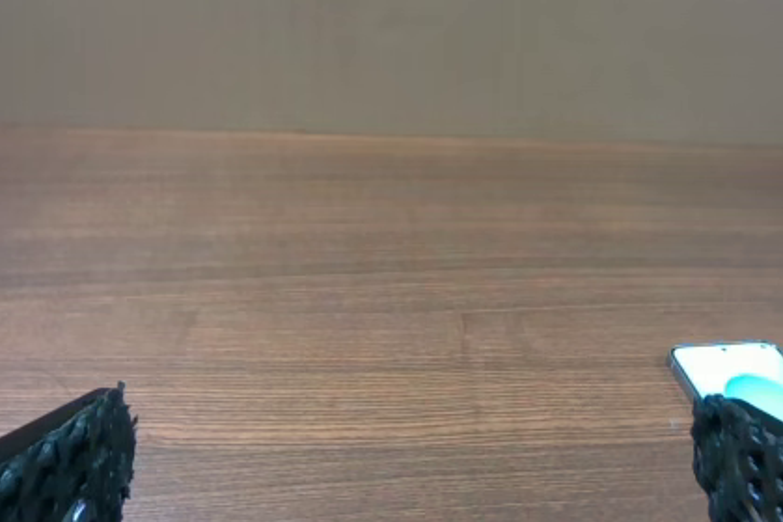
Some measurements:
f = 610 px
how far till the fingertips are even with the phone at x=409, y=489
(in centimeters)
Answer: 12.3 cm
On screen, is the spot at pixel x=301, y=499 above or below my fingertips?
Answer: below
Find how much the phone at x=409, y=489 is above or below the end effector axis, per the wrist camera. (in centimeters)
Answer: 16.7 cm down
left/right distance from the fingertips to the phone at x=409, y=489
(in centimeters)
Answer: 0.8 cm to the left
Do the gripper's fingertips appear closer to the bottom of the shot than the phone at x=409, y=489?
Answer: no
